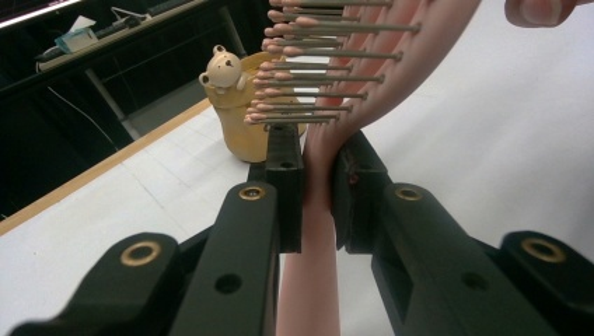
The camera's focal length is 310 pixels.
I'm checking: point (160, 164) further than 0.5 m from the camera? No.
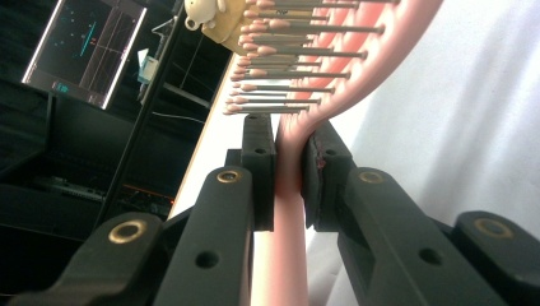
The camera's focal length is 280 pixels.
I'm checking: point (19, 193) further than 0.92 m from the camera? Yes.
